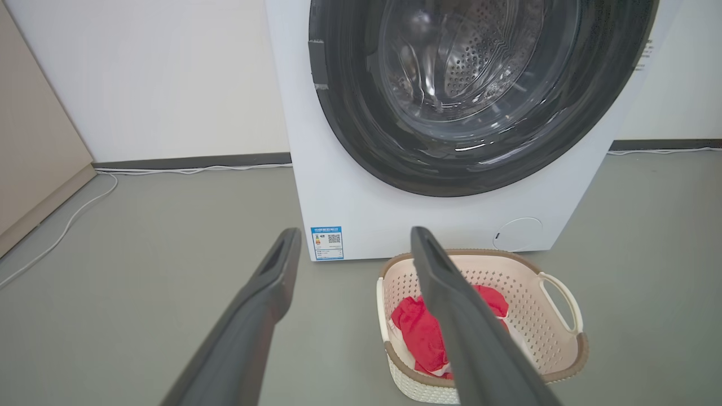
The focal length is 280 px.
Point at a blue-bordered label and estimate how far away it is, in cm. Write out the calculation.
Position in the image: (327, 237)
Edges: (314, 244), (342, 242)
Span in the image = sqrt((342 - 314)^2 + (244 - 242)^2) = 28 px
True span ≈ 7.1 cm
Depth = focal length * true span / span in the image = 280 * 7.1 / 28 = 71.0 cm
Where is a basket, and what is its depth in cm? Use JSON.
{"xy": [497, 269], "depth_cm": 55.3}
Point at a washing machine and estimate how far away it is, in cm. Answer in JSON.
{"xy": [457, 99], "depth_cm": 49.6}
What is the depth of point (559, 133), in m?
0.481
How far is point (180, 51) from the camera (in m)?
1.013
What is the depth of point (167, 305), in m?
0.640
